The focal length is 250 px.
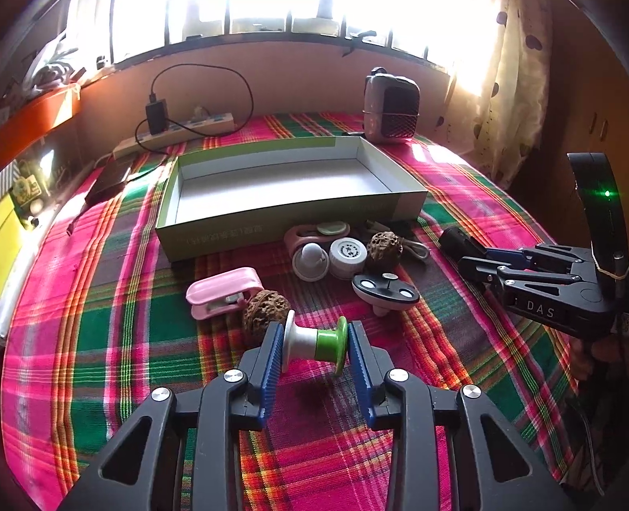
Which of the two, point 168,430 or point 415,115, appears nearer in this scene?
point 168,430

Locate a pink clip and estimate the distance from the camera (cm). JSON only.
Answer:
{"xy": [222, 290], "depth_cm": 13.7}

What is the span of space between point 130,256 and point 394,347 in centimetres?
22.9

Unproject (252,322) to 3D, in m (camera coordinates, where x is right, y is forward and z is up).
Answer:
(-0.035, 0.130, -0.037)

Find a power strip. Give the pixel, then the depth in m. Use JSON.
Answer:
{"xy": [174, 129], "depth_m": 0.377}

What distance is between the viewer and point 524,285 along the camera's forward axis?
0.366 ft

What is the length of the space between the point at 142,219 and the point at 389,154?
0.369 m

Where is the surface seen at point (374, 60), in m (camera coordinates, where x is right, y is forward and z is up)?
(0.157, 0.486, 0.515)

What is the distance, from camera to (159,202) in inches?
9.31

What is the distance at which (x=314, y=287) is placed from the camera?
0.172 meters

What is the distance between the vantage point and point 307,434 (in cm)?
10.3

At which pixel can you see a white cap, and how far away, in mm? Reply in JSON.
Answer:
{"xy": [348, 254], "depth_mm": 172}

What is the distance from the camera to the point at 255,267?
181 mm

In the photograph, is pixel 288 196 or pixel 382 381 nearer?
pixel 382 381

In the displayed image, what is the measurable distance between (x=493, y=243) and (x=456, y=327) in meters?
0.144

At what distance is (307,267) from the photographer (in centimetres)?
16.7

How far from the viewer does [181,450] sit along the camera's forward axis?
0.052 m

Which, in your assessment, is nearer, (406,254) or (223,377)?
(223,377)

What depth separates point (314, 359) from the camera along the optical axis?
10.9 centimetres

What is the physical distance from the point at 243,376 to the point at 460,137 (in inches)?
34.93
